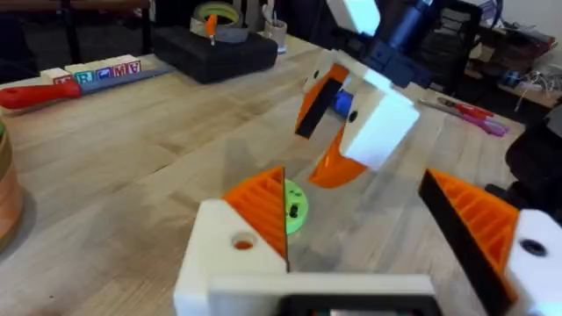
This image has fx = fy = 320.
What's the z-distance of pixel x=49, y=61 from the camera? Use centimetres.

approximately 232.7 cm

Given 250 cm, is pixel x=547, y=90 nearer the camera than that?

yes

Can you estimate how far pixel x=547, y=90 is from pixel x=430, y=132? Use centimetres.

approximately 148.5 cm

